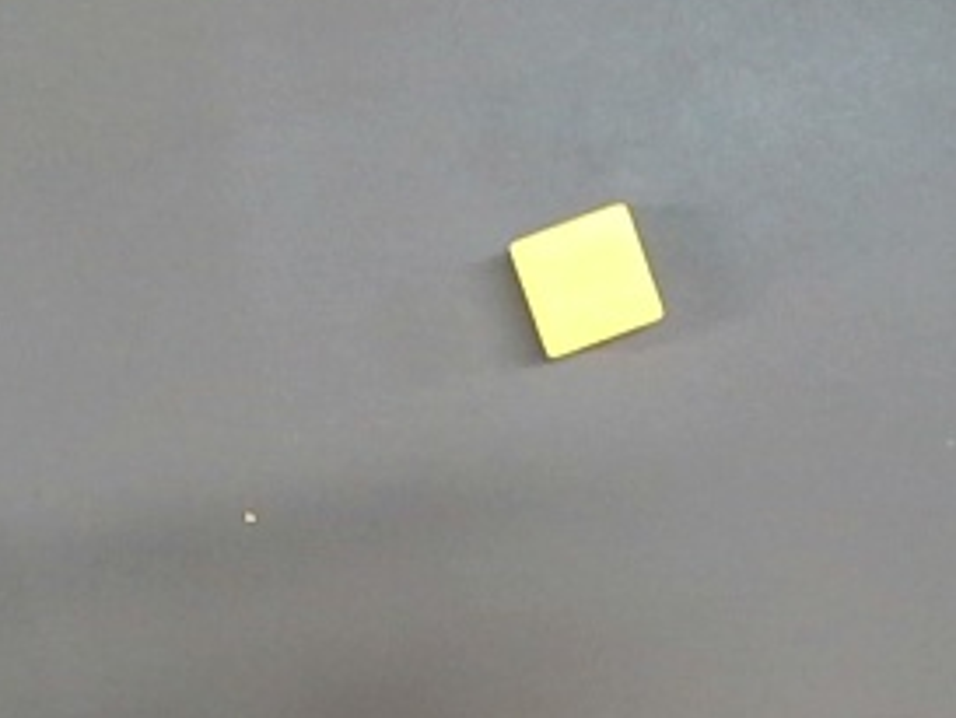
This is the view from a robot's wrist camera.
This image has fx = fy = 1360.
<question>How wide does the block measure? Use inches.</question>
<answer>2.0 in.</answer>
<question>depth from camera for the block
Use inches.</question>
<answer>21.0 in.</answer>
